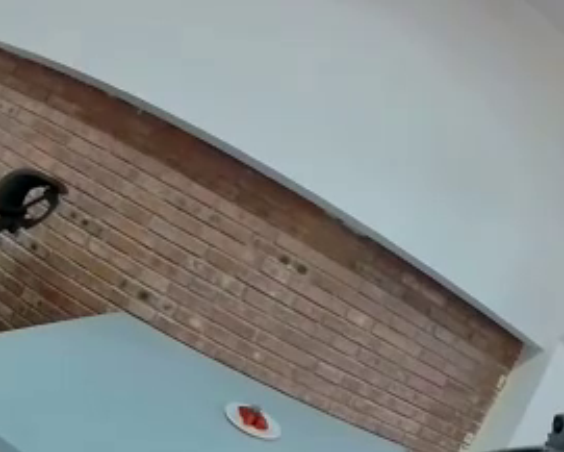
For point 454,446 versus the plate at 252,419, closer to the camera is the plate at 252,419.
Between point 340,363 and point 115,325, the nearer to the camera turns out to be point 115,325.
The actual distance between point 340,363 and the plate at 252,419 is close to 484 mm.
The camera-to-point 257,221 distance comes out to 1169 mm.
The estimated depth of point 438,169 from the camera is 1089 mm.
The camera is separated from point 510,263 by 1026 mm.
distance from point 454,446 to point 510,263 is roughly 844 mm
